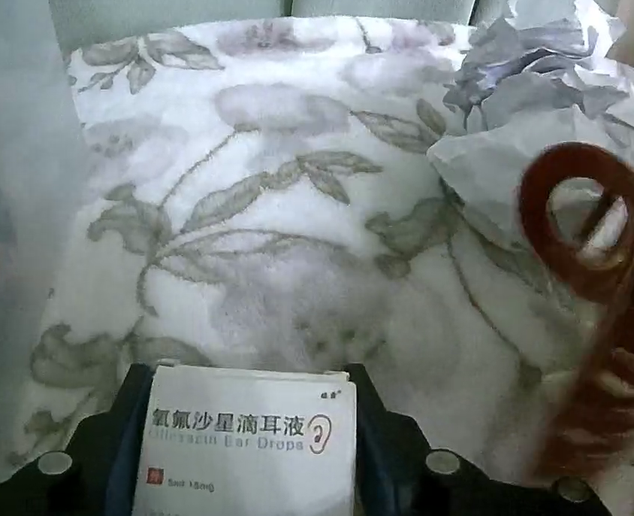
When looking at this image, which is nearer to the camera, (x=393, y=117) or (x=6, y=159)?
(x=6, y=159)

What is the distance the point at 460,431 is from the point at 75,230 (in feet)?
0.480

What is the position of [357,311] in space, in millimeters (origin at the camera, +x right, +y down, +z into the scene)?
(12, 16, 139)

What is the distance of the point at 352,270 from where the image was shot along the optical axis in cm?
14.8

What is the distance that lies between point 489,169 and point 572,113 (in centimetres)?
3.5

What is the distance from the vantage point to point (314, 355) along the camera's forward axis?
0.129 m

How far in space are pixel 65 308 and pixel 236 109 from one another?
0.383ft

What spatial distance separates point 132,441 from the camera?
0.279 feet

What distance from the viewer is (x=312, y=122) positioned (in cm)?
19.5

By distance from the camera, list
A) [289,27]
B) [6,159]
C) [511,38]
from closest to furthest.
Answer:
[6,159] → [511,38] → [289,27]

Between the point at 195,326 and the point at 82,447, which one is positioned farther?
the point at 195,326

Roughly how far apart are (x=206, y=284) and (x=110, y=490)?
0.081 metres

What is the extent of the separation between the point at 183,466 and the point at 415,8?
0.826 feet

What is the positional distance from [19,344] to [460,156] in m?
0.152

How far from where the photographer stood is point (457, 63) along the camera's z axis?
23.6 centimetres

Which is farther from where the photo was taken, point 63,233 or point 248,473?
point 63,233

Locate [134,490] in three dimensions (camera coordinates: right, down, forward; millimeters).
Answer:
(-36, 48, 81)

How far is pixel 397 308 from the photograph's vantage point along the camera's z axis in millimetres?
140

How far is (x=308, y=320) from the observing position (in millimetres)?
136

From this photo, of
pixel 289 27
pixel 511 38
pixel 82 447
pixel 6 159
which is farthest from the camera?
pixel 289 27

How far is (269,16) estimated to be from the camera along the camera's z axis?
0.230 m

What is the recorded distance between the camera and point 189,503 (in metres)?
0.080

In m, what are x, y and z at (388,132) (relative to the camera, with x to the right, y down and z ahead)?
(0.032, -0.053, 0.193)
